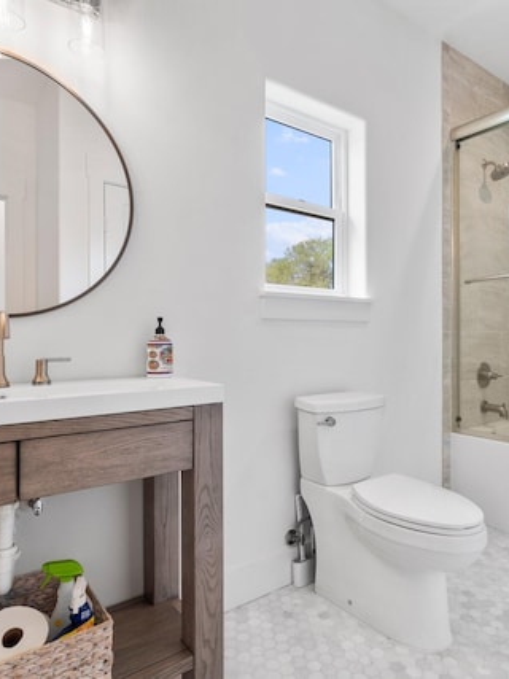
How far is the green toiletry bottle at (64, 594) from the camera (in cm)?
119.8
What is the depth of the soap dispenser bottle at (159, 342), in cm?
146.4
